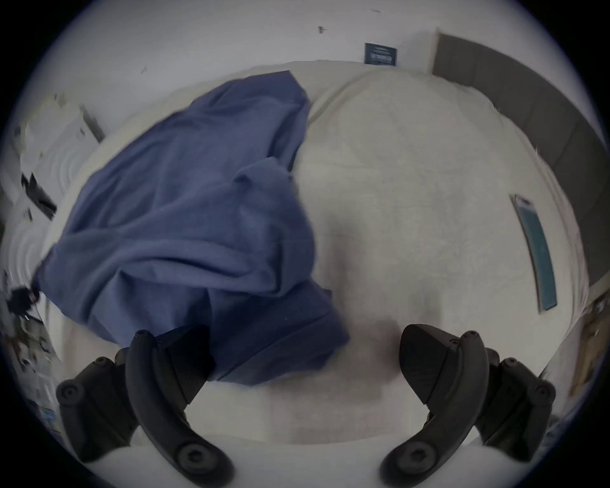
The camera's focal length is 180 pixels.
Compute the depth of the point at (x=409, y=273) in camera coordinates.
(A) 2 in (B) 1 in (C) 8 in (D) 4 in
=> (D)
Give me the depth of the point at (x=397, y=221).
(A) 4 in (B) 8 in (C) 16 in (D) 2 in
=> (A)
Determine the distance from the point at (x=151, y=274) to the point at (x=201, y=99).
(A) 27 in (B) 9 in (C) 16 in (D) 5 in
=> (B)
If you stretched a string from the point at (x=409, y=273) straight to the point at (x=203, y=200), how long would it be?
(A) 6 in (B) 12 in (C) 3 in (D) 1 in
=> (A)
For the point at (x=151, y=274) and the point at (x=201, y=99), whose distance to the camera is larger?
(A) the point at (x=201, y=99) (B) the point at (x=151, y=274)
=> (A)
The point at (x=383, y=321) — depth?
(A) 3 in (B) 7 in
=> (A)
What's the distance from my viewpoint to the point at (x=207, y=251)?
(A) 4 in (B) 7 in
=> (A)
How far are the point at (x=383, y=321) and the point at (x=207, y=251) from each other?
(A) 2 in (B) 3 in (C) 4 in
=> (C)
